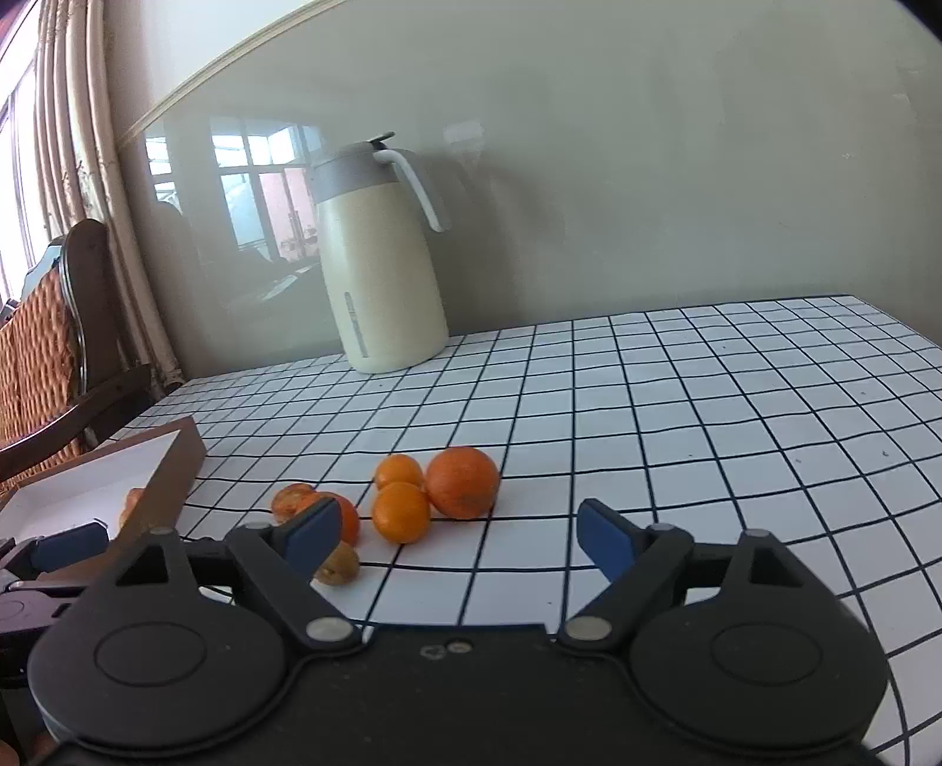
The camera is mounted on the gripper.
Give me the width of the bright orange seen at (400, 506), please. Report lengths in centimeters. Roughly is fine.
3 cm wide.
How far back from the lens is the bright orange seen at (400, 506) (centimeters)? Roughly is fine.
Somewhere near 24 cm.
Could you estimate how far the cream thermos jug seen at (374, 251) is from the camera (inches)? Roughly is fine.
Its depth is about 18 in.
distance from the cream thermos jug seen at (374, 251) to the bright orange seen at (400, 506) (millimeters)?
The distance is about 323 mm.
